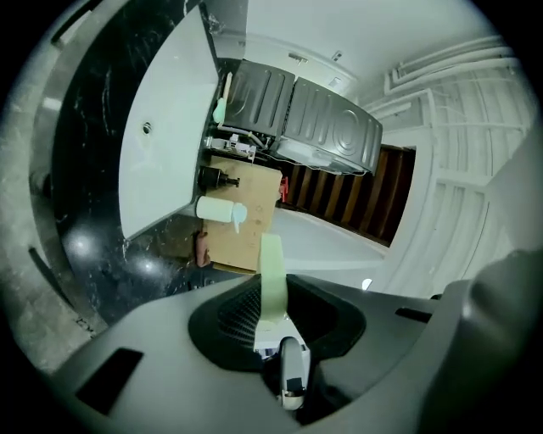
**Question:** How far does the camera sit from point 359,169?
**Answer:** 930 millimeters from the camera.

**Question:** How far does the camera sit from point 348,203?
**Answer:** 1744 millimeters from the camera.

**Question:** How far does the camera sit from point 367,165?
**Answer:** 889 millimeters from the camera.

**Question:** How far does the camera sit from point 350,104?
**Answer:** 725 millimeters from the camera.

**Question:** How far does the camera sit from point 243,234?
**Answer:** 596 millimeters from the camera.

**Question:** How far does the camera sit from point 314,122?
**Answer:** 744 millimeters from the camera.

